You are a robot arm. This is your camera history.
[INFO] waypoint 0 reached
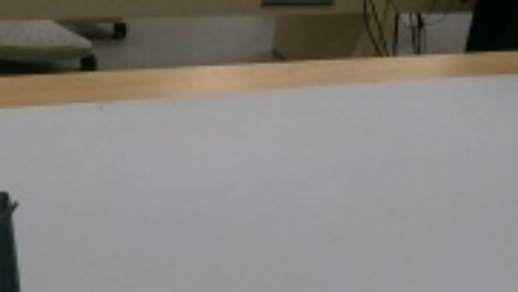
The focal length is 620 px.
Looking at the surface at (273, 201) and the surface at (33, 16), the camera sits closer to the surface at (273, 201).
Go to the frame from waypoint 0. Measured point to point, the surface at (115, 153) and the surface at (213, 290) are 5 in apart.
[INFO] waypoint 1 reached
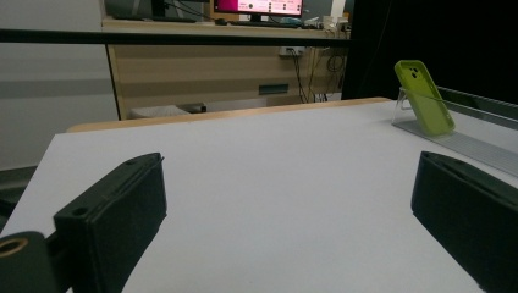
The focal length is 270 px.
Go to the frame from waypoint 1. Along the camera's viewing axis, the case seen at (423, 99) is 18 in out.
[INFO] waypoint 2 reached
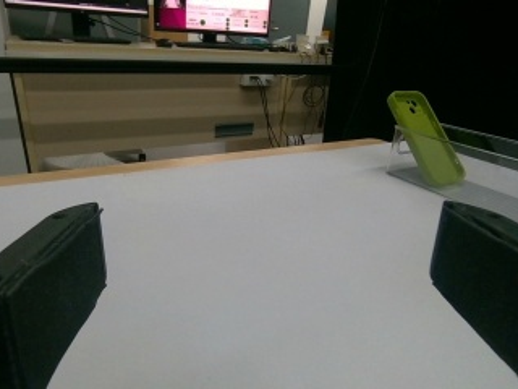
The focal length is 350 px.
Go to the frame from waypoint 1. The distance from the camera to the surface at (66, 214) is 2 in.
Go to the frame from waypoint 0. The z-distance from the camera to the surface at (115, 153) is 13 in.
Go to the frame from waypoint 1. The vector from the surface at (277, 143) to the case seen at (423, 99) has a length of 10 in.
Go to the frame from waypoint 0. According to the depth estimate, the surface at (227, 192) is 13 in from the camera.
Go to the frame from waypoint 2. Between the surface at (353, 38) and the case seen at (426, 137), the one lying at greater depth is the surface at (353, 38).
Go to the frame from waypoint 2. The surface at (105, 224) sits 13 in from the camera.
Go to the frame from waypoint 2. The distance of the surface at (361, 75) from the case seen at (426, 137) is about 46 in.
